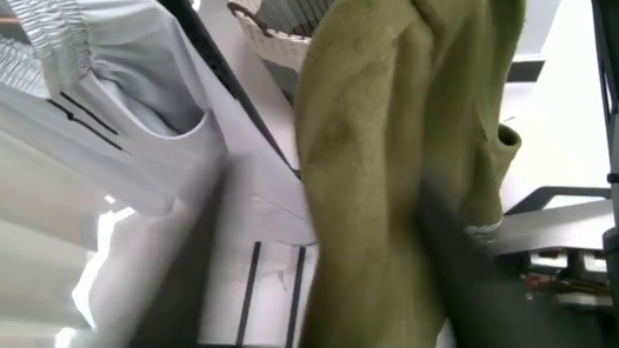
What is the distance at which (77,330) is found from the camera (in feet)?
3.829

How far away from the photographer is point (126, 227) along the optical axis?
4.346ft

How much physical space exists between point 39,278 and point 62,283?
0.091m

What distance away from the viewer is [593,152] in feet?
3.469

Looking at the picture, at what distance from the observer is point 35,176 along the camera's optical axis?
3.458ft

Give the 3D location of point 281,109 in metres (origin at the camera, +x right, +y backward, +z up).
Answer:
(-0.101, -1.375, 0.229)

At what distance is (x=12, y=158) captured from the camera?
0.984m

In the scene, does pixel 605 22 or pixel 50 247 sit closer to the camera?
pixel 605 22

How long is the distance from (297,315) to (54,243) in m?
0.780

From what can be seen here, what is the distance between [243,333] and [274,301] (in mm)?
126

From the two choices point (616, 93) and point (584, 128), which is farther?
point (584, 128)

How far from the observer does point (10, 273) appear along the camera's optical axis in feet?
3.282

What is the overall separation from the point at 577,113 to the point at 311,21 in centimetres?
84.1

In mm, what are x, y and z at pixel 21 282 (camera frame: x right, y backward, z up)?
(-826, -1036, -314)

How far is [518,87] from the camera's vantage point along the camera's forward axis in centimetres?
119.4

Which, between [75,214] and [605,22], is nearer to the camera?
[605,22]

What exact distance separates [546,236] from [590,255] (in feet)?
0.334

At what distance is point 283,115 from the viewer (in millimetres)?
1361

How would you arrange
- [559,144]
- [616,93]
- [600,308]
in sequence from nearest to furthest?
1. [616,93]
2. [600,308]
3. [559,144]

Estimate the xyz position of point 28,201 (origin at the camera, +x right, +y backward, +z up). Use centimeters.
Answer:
(-80.7, -104.0, -8.0)

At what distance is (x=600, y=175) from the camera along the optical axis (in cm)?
102.4

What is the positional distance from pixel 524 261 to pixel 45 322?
1.292m

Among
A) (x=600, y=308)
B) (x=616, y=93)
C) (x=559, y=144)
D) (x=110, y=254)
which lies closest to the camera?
(x=616, y=93)
